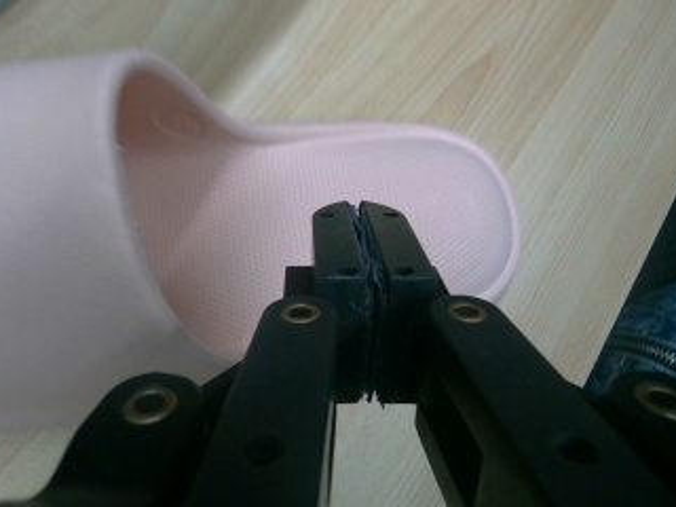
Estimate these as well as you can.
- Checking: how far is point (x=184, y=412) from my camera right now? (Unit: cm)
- About 5.8 centimeters.
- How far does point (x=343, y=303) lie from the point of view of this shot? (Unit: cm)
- About 8.6 centimeters.
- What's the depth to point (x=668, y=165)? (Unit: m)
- About 0.242 meters.
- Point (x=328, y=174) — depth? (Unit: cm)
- About 19.3 centimeters.
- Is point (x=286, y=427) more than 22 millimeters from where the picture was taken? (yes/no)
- Yes.
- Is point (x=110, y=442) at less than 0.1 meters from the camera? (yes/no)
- Yes.
